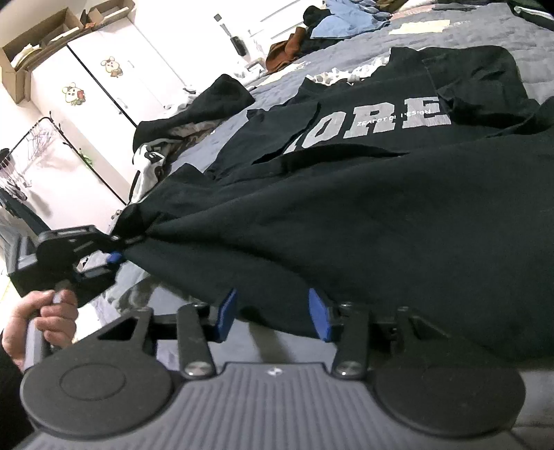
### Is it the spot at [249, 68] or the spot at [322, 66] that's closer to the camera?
It's the spot at [322, 66].

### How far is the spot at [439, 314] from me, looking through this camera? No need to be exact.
About 103 millimetres.

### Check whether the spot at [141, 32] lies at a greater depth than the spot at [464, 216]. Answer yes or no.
Yes

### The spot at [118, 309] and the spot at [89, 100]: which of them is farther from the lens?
The spot at [89, 100] is further.

